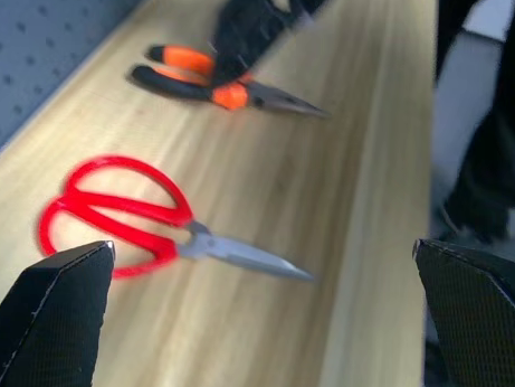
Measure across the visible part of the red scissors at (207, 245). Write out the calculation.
Real span ~ 15.9 cm
Edge pixels: (60, 196), (310, 280)
Apparent span = sqrt((310 - 60)**2 + (280 - 196)**2) = 264 px
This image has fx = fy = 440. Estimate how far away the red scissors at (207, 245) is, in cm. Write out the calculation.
Depth = focal length * real span / apparent span = 440 * 15.9 / 264 = 26.5 cm
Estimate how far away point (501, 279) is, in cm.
7.5
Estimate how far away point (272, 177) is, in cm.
30.0
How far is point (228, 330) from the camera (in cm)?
23.3
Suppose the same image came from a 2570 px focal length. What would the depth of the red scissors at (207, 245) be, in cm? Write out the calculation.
Depth = focal length * real span / apparent span = 2570 * 15.9 / 264 = 154.8 cm
